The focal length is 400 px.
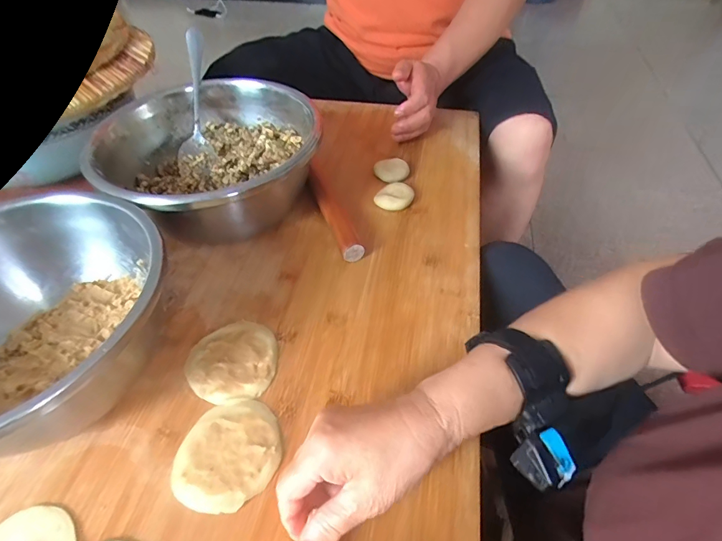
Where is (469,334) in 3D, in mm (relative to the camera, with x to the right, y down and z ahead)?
(103, 61, 380)

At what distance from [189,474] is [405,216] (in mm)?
343

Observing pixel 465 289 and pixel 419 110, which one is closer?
pixel 465 289

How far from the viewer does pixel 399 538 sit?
27.5 cm

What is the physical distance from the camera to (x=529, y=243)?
3.592 feet

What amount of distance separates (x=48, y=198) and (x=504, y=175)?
1.955 ft

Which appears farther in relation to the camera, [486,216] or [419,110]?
[486,216]

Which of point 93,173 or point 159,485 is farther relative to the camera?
point 93,173

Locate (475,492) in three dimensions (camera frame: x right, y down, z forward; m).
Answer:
(0.083, 0.161, 0.292)

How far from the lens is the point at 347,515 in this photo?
24.2 centimetres

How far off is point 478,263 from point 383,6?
20.71 inches

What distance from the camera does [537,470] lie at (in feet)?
0.84

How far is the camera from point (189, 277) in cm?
44.1

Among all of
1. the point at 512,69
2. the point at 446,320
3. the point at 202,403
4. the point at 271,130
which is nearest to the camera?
the point at 202,403

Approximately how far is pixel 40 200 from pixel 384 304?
327mm

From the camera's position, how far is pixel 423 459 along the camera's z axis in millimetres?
243

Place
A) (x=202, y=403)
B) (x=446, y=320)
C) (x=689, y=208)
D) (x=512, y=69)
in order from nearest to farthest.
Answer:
(x=202, y=403) < (x=446, y=320) < (x=512, y=69) < (x=689, y=208)

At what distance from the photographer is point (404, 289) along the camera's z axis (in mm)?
421

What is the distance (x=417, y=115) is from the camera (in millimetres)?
554

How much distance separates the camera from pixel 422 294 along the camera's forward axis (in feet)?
1.36

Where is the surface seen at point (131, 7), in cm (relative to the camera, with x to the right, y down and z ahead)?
(-126.1, -144.4, 222.3)

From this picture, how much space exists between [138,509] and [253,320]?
0.17m

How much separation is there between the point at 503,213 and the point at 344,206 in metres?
0.35
